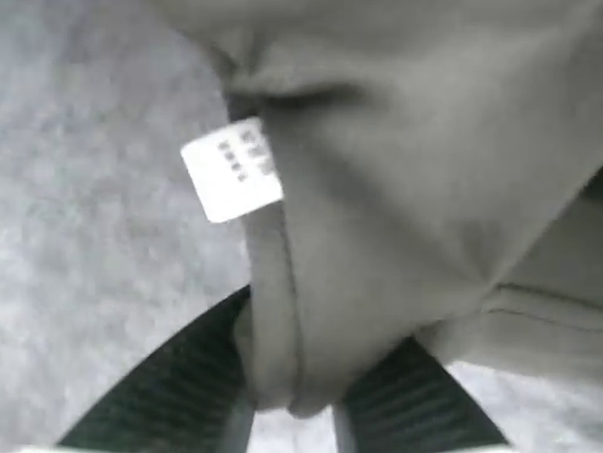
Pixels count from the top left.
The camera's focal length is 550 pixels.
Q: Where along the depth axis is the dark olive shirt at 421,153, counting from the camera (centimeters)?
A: 9.6 cm
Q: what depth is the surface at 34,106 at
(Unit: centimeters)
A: 10.7 cm
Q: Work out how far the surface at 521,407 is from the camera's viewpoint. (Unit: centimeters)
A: 14.2 cm
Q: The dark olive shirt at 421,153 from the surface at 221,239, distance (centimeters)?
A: 4.8 cm
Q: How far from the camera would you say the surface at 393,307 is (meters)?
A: 0.109 m
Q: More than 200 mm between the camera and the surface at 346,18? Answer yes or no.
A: No
